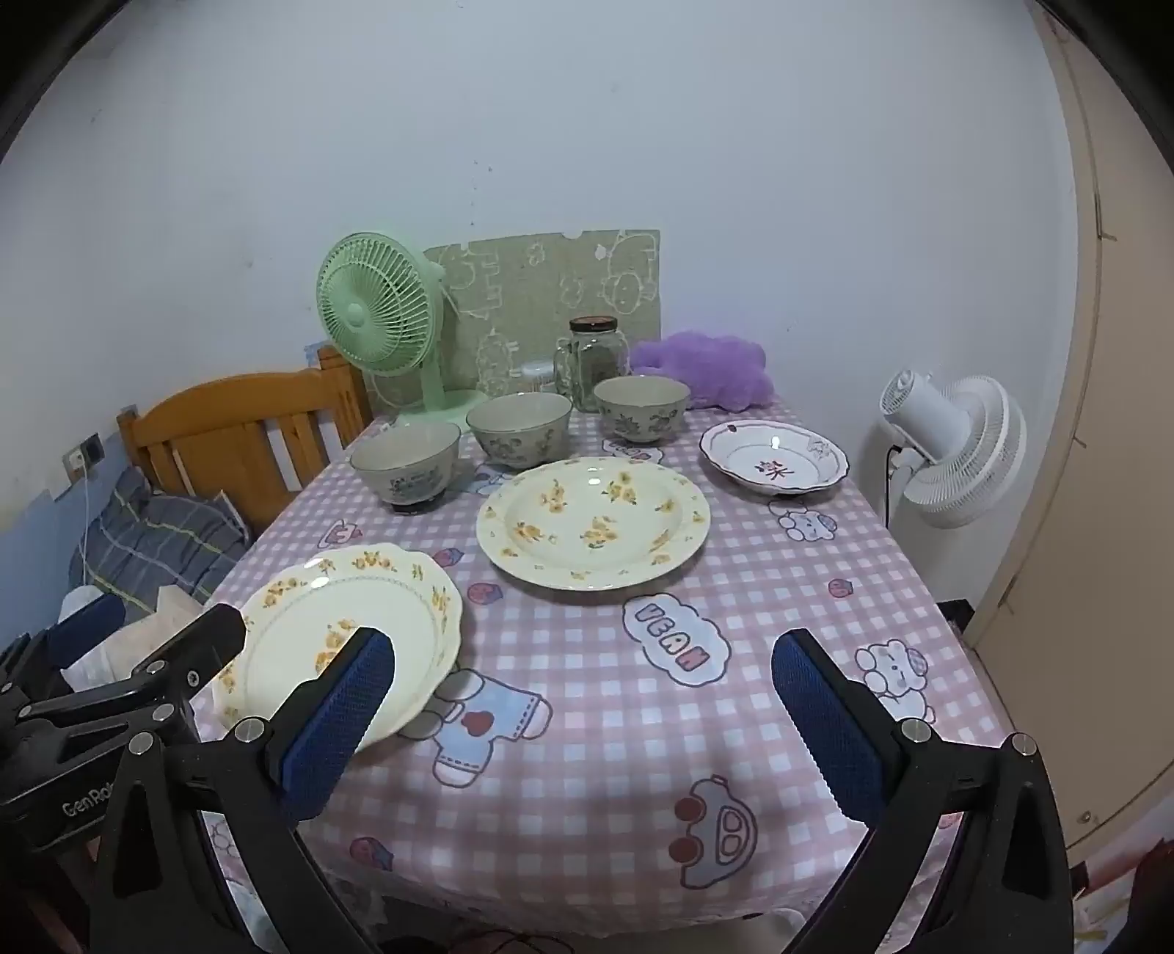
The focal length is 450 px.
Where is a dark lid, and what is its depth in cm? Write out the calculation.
Position in the image: (593, 323)
Edge pixels: (569, 325), (617, 323)
Size in the image = √((617 − 569)² + (325 − 323)²) = 48 px
Physical size ≈ 7.0 cm
Distance = focal length × physical size ÷ size in the image = 450 × 7.0 ÷ 48 = 65.6 cm
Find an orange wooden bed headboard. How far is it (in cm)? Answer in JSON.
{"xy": [210, 425], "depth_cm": 80.9}
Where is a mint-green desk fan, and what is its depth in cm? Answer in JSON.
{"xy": [381, 296], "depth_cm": 48.9}
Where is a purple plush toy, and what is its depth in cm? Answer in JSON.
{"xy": [723, 372], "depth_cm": 64.5}
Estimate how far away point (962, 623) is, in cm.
102.5
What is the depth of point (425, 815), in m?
0.20
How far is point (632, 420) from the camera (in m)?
0.53
